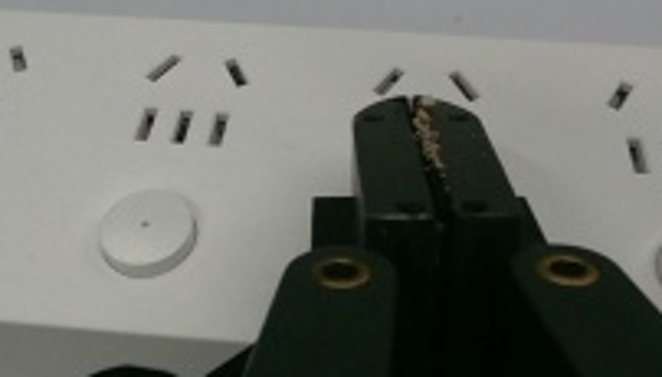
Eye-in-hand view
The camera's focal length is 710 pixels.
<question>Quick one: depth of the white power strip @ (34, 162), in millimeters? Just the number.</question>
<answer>119</answer>
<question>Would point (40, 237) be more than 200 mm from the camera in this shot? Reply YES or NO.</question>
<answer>NO</answer>
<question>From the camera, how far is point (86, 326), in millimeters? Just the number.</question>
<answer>101</answer>
